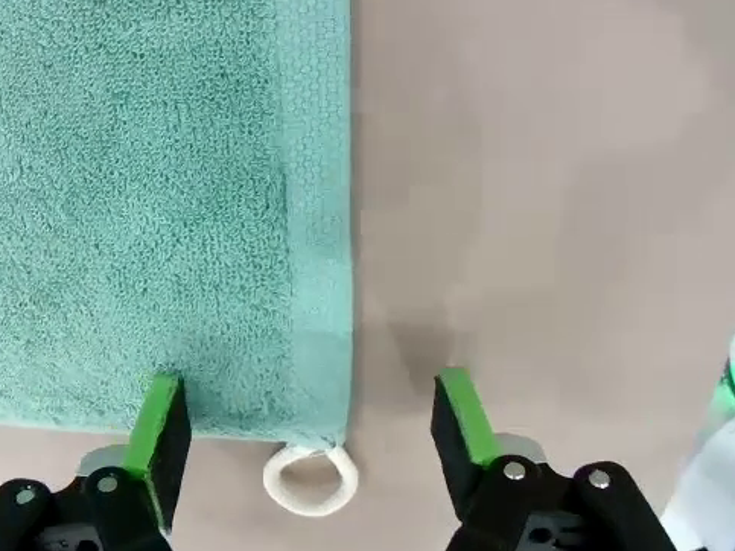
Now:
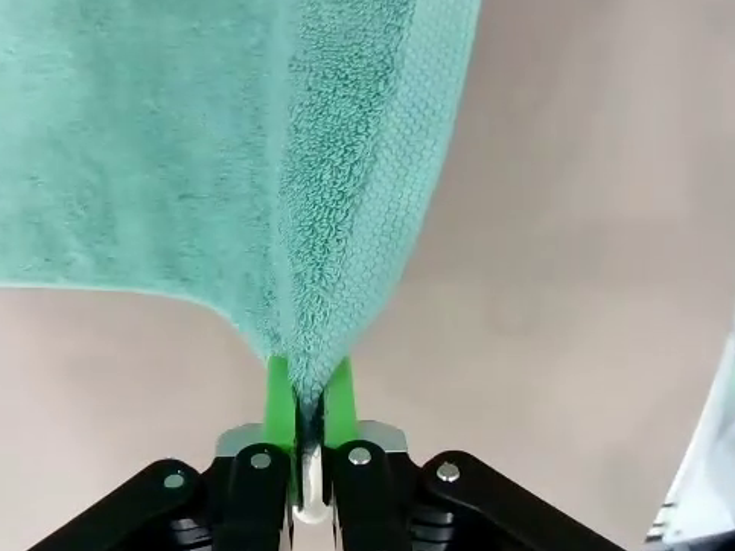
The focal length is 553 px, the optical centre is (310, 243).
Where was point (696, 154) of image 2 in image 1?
[672, 174]
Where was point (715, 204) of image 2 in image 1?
[700, 246]
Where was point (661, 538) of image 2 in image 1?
out of view
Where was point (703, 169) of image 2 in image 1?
[683, 196]
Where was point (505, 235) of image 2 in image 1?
[362, 332]
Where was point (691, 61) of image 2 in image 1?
[662, 26]
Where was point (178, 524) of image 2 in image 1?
on the gripper
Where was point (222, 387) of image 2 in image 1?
hidden
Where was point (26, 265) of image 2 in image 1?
out of view
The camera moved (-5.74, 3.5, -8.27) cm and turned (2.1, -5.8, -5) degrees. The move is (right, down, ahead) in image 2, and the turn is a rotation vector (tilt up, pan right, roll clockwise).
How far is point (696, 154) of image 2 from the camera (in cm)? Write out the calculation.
Match in image 1: (672, 174)
Lens distortion: too large to triangulate
Depth by eye: about 20.4 cm
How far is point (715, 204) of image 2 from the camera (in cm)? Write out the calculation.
Match in image 1: (700, 246)
Lens distortion: too large to triangulate
Depth by eye: about 21.0 cm
